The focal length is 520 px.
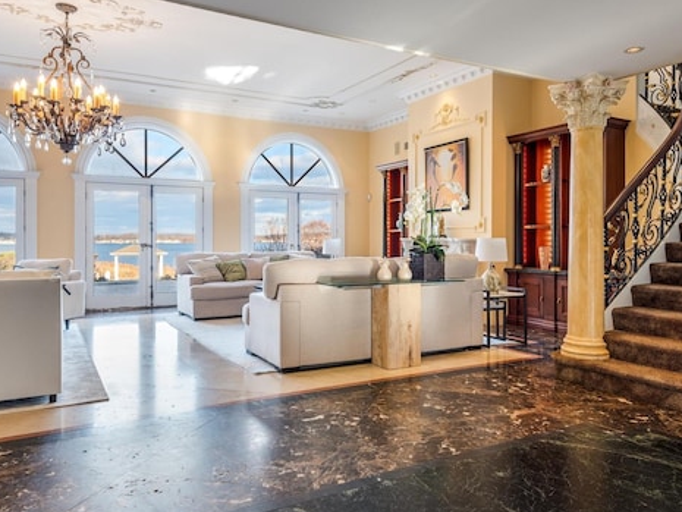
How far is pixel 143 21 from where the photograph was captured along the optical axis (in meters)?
5.83

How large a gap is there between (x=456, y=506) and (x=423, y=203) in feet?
11.2

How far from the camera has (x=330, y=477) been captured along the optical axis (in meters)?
2.80

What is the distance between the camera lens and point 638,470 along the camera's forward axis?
287cm

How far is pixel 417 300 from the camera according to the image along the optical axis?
16.8 ft

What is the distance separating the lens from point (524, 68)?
14.1 feet

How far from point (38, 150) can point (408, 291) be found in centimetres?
679

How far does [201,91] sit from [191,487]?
744 centimetres

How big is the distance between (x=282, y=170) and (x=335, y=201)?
1309mm

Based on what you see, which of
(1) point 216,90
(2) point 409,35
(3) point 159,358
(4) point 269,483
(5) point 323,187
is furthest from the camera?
(5) point 323,187

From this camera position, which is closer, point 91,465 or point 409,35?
point 91,465

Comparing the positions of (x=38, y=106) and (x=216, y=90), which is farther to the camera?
(x=216, y=90)

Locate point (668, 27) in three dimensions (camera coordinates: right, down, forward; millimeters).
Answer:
(2185, -1529, 3420)

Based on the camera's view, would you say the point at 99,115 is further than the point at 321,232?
No

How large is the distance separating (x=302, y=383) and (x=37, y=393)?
2021mm

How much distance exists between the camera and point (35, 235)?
8.54 metres

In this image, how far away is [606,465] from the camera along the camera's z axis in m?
2.92

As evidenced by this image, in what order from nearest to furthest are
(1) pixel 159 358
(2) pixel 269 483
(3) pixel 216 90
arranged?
(2) pixel 269 483
(1) pixel 159 358
(3) pixel 216 90

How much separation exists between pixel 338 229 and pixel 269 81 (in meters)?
3.83

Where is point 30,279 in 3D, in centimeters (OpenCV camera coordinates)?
(-230, 17, 390)

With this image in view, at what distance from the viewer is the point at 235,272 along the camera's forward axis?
8.57 meters

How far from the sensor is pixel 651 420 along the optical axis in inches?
145

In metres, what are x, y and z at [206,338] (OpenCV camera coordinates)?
(-1.66, 1.00, 6.51)
